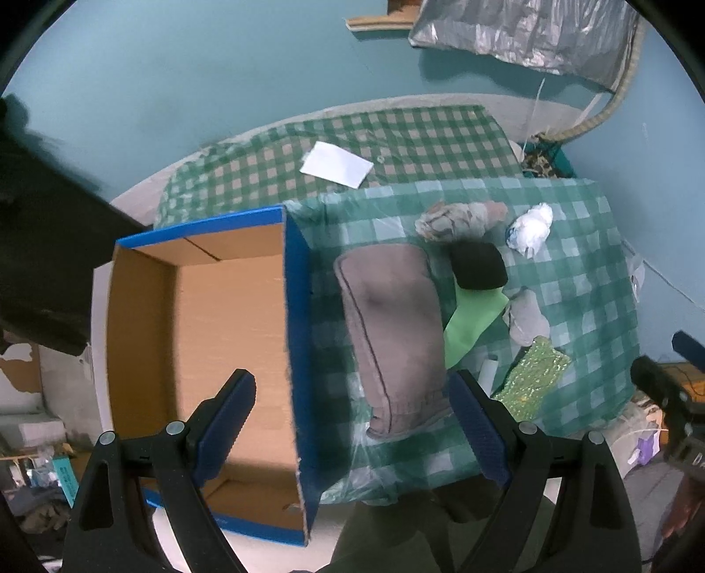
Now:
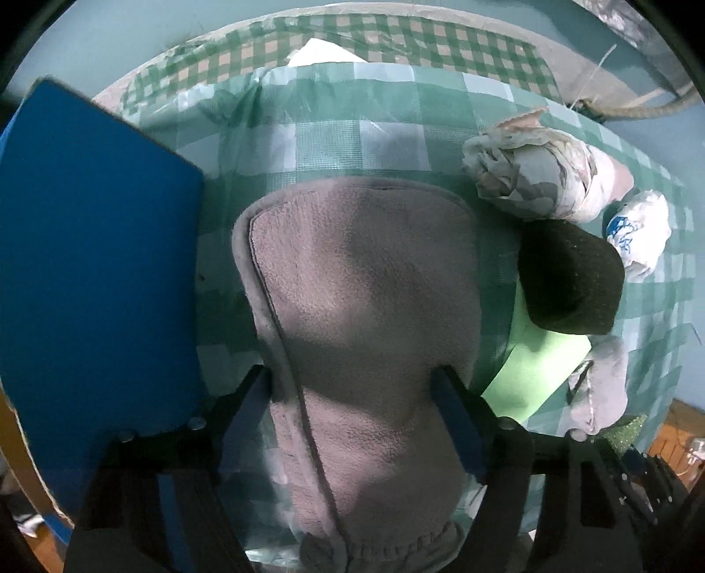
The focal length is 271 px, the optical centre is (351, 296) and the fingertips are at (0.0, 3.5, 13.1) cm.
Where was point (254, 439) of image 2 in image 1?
[343, 368]
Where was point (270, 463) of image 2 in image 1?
[351, 384]
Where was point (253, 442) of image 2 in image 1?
[343, 370]
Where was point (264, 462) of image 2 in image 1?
[347, 385]
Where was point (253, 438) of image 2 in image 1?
[343, 367]
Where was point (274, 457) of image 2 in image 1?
[353, 379]
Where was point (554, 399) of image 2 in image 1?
[498, 333]
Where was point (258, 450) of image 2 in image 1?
[345, 375]
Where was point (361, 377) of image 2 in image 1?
[390, 319]
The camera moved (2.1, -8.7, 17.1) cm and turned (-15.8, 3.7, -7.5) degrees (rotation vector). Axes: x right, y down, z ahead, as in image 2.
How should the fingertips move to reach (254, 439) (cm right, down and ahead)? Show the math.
Match in image 1: (343, 368)
Lens distortion: too large to triangulate
Estimated depth ≈ 13.7 cm
Right of the camera ≈ -5.8 cm
Down from the camera ≈ 8.5 cm
From the fingertips = (right, down, depth) - fingertips = (-5.8, 8.5, 13.7) - (0.0, 3.5, 13.1) = (-5.8, 5.0, 0.6) cm
Is that point where the fingertips would close? no
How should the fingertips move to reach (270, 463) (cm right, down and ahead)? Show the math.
Match in image 1: (351, 384)
Lens distortion: too large to triangulate
Estimated depth ≈ 13.8 cm
Right of the camera ≈ -4.9 cm
Down from the camera ≈ 10.2 cm
From the fingertips = (right, down, depth) - fingertips = (-4.9, 10.2, 13.8) - (0.0, 3.5, 13.1) = (-4.9, 6.7, 0.7) cm
Is that point where the fingertips would close? no
